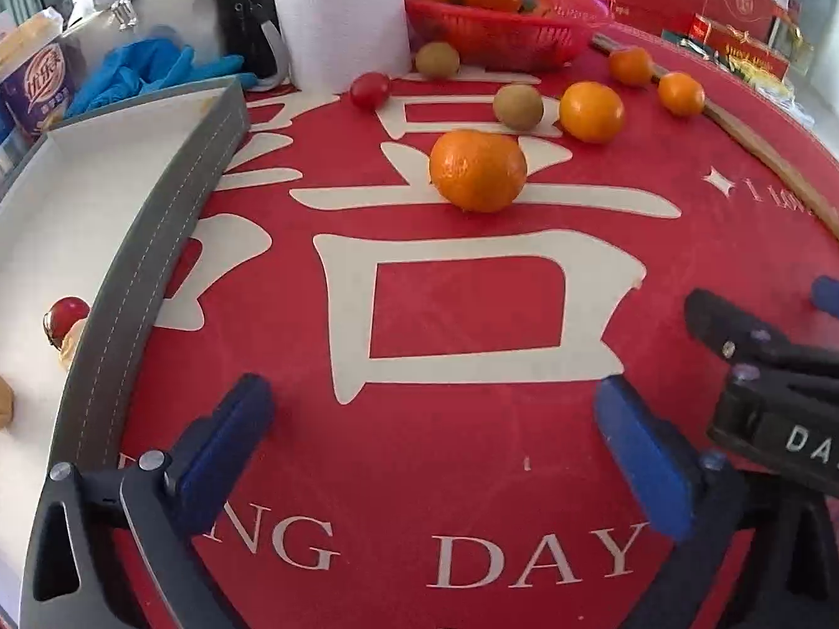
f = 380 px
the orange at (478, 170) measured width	3.8 cm
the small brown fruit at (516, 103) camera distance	18.0 cm
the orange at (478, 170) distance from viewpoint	13.5 cm
